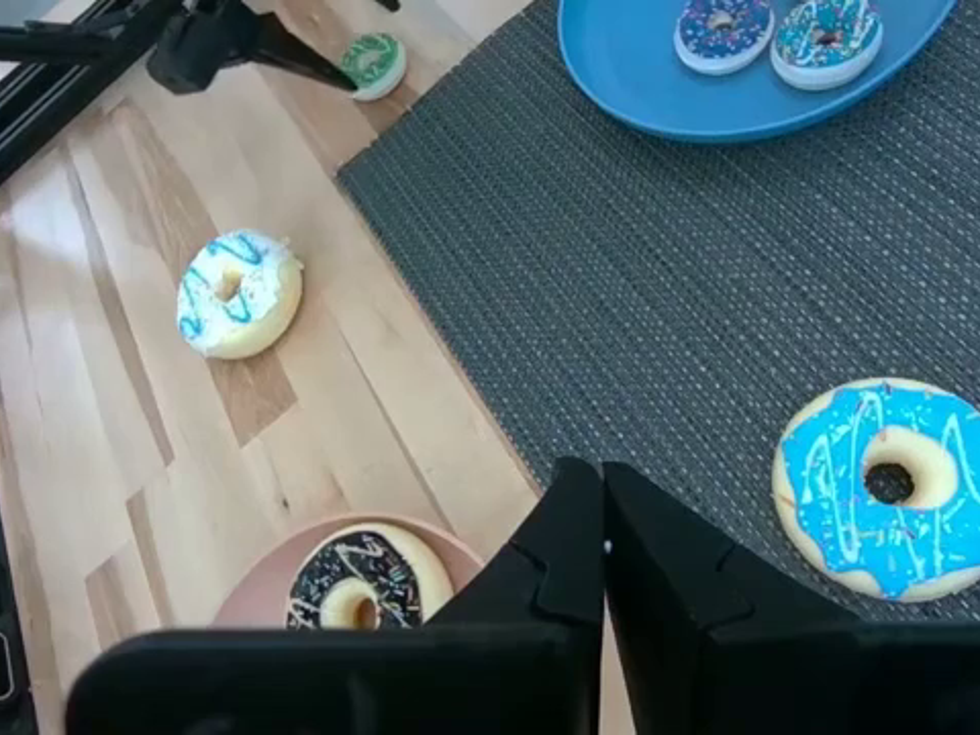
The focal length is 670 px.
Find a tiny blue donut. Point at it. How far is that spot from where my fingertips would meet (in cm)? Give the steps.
Where the fingertips would meet: pixel (597, 489), depth ≈ 10.9 cm
Tiny blue donut: pixel (829, 33), depth ≈ 31.7 cm
Ahead = object depth − fingertip depth = 31.7 − 10.9 = 20.8 cm
Right of the fingertips ≈ 13.1 cm
Down from the fingertips ≈ -18.2 cm
Distance = √(ahead² + right² + down²) = √(20.8² + 13.1² + (-18.2)²) = 30.6 cm
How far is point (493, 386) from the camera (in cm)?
34.6
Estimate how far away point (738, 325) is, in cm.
31.0
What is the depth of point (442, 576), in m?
0.293
